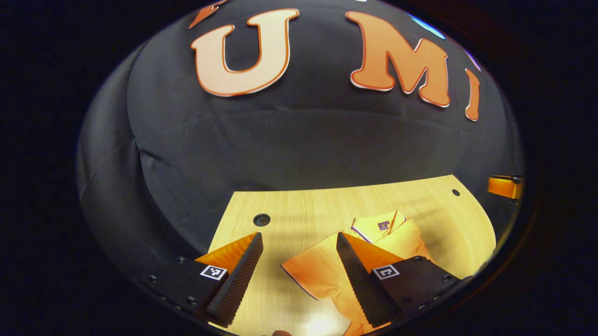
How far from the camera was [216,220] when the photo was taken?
57.4cm

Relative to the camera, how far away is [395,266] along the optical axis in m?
0.062

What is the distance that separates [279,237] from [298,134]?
333 mm

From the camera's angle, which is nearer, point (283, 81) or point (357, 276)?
point (357, 276)

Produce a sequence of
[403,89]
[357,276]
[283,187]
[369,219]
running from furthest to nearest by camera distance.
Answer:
[283,187]
[369,219]
[403,89]
[357,276]

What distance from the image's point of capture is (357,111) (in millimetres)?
345

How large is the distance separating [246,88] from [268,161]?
0.865 feet

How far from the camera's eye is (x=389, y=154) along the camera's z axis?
0.437m

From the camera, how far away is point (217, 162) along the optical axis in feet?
1.581

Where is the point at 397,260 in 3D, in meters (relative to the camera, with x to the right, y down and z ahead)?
(0.073, 0.076, 0.074)

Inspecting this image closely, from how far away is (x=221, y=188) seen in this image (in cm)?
53.6

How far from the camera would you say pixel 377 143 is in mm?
409

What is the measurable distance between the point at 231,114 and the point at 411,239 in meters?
0.672

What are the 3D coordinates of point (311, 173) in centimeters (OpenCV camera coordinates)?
(4.2, 1.0, 50.3)

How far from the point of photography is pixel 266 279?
0.867 ft

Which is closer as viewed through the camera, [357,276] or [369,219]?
[357,276]

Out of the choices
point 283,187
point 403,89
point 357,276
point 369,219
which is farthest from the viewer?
point 283,187

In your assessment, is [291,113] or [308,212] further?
[308,212]

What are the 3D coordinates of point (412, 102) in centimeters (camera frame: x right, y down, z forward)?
(34.3, -23.7, 30.7)

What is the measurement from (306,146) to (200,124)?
36.3 centimetres

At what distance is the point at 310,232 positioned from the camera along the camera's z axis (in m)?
0.388

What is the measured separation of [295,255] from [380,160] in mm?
425

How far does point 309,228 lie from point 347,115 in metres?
0.369
